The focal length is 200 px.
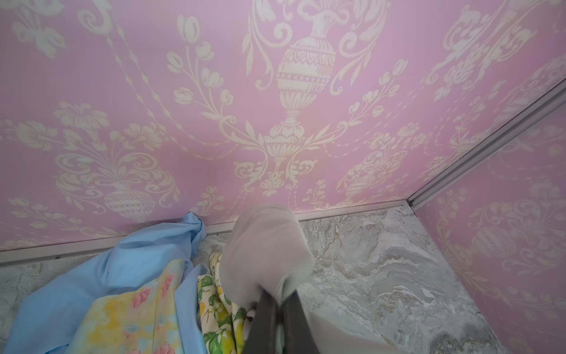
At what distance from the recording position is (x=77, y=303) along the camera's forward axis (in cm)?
34.6

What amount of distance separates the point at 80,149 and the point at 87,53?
5.58 inches

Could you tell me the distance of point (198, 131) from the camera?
0.996ft

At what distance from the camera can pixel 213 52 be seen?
0.749ft

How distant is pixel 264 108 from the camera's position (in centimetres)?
30.0

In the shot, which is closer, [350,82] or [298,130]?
[350,82]

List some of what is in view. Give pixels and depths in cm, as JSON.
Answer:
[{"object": "smooth light blue cloth", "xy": [122, 269], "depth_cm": 36.9}]

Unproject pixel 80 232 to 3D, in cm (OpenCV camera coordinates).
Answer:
(-42.2, 11.5, 41.7)

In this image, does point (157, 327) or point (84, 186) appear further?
point (84, 186)

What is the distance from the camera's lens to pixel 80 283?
0.36 meters

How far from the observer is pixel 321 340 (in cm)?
9.1

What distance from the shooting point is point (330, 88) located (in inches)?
11.90

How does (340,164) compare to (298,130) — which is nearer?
(298,130)

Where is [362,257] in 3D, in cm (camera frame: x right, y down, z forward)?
(22.9, 22.0, 56.1)

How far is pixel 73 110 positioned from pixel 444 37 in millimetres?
497

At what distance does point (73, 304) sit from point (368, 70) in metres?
0.61

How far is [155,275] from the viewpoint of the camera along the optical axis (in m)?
0.38

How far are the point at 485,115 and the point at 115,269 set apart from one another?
839 mm
